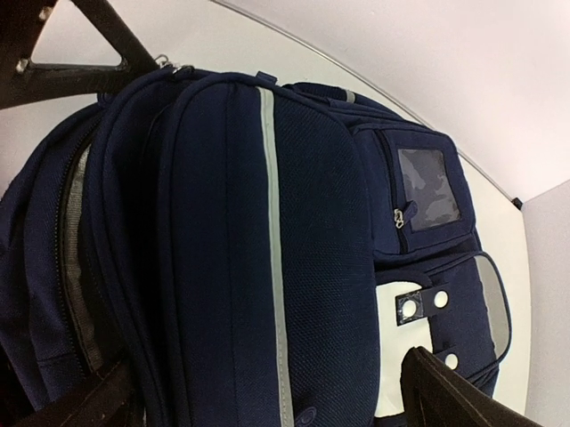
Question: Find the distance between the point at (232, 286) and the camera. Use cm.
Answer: About 12.3 centimetres

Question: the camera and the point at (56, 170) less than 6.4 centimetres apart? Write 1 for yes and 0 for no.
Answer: 0

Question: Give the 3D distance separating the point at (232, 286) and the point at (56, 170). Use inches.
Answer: About 3.6 inches

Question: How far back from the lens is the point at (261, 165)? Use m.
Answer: About 0.149 metres

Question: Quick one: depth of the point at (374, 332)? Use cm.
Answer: About 19.1 centimetres

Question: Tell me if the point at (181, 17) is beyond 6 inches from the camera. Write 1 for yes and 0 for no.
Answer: 1

